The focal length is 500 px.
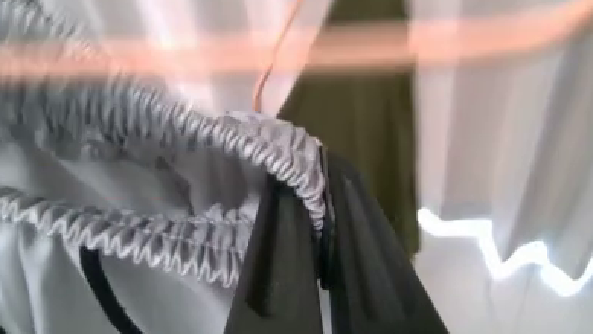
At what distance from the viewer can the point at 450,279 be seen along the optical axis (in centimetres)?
136.9

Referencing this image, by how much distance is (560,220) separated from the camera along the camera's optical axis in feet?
4.172

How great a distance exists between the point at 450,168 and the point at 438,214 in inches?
7.25

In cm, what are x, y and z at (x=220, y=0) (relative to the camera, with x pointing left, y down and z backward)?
(19.5, -42.0, -125.1)

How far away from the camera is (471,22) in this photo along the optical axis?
1.010m

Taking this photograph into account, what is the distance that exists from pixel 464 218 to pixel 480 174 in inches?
6.91

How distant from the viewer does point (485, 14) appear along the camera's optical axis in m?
0.991

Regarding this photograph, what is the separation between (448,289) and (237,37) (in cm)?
88.1

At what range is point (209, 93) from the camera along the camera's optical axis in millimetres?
1352

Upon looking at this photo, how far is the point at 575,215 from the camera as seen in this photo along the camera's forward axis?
49.04 inches

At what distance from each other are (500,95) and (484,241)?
1.607ft

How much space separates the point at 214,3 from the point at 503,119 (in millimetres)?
753

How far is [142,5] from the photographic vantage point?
1.378 metres

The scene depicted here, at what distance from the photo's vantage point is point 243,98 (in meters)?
1.326

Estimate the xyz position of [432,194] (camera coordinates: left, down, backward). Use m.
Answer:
(-0.372, 0.077, -1.384)

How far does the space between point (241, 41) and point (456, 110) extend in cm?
56.8

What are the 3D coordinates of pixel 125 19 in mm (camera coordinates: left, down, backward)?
(505, -435, -1435)

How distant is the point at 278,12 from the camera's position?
1.215 m
